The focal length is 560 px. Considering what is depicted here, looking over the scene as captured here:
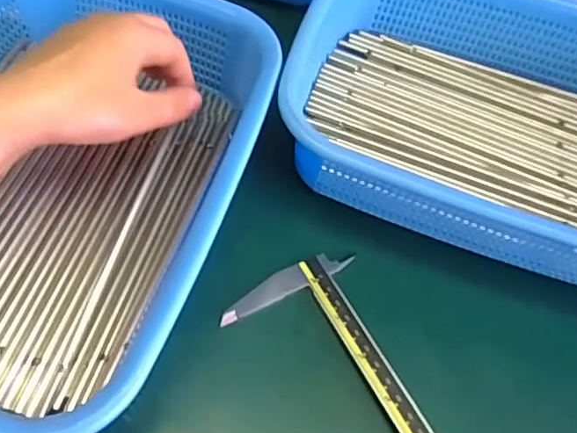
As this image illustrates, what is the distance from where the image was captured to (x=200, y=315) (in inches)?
12.74

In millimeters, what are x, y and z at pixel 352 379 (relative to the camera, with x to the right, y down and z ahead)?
(33, 89, 323)

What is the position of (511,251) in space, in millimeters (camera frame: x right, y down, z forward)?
(131, 19, 356)

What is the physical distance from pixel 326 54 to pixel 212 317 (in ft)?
0.72

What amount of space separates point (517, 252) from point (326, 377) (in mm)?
138

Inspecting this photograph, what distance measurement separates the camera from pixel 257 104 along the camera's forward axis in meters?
0.33

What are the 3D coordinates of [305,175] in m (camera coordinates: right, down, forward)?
(0.009, -0.029, 0.372)

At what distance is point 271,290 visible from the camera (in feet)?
1.13

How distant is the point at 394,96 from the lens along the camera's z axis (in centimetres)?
41.4

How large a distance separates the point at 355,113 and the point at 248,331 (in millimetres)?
167

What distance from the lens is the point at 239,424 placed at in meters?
0.31

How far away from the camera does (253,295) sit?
341 mm

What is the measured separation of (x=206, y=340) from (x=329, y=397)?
0.07 m

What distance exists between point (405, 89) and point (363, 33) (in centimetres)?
6.4

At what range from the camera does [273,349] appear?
0.33 meters

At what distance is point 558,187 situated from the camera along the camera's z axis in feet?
1.25

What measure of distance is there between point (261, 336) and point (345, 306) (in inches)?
2.12

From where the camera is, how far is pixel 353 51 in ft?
1.44
